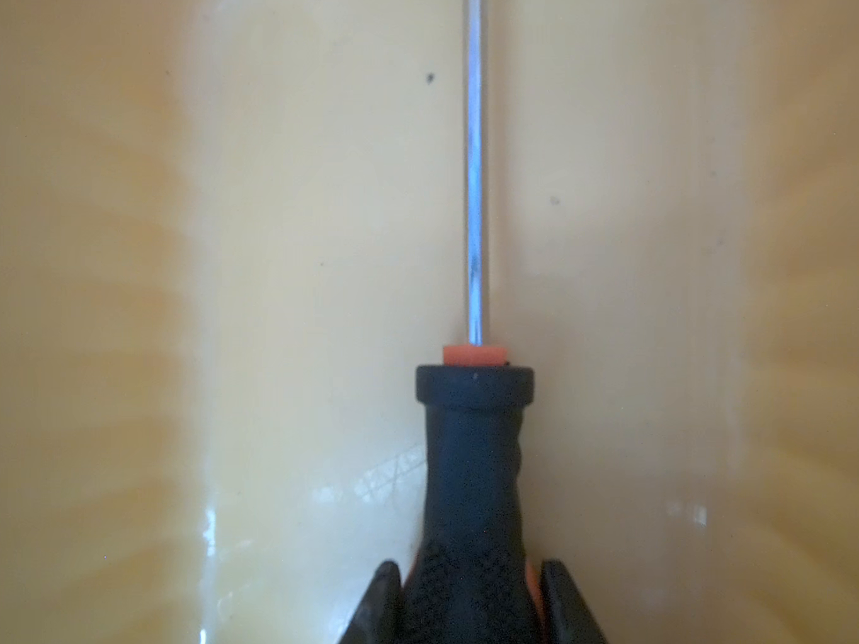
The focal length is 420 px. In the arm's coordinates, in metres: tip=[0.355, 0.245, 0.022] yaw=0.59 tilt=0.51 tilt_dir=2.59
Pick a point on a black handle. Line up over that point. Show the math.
Black handle: at (469, 640)
Going straight down, the gripper lands at: (469, 580)
Error right in the image: about 0.005 m
Error up in the image: about 0.000 m
Image right, in the arm's axes = (cos(yaw), sin(yaw)) = (cos(0.59), sin(0.59)) = (0.831, 0.556)
Image up, in the arm's axes = (-sin(yaw), cos(yaw)) = (-0.556, 0.831)
Move = error right * image right + error up * image up = 0.005 * (0.831, 0.556) + 0.000 * (-0.556, 0.831) = (0.004, 0.003) m
Goal = tip + move = (0.355, 0.245) + (0.004, 0.003) = (0.359, 0.248) m
Length of the move = sqrt(0.004^2 + 0.003^2) = 0.005 m
Lined up before the move (within 0.02 m)? 0.005 < 0.02, so yes
